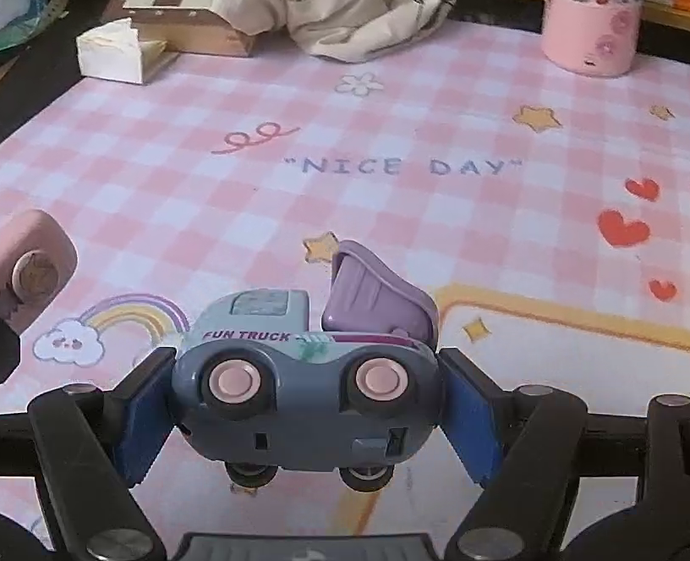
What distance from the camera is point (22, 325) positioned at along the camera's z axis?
0.161 m

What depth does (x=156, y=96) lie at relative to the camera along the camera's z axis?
0.488 m

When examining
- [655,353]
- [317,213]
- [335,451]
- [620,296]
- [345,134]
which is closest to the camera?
[335,451]

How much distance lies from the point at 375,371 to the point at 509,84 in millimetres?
418

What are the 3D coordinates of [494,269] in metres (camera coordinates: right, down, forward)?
(0.081, -0.005, 0.337)

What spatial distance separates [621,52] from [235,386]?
478mm

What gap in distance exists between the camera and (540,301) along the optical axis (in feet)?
1.044

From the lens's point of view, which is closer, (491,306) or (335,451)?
(335,451)

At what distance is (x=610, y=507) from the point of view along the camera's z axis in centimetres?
23.4

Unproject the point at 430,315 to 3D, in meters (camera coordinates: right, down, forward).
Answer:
(0.019, 0.008, 0.138)

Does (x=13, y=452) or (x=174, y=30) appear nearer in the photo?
(x=13, y=452)

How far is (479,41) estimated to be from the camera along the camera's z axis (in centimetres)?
52.9

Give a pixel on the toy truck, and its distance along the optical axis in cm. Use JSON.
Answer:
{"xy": [305, 376], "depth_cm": 11.7}

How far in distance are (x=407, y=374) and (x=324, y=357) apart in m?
0.016

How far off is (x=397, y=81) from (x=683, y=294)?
0.279 m

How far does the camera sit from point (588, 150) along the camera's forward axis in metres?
0.409

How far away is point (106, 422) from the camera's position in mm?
97

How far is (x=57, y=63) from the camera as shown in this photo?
501 mm
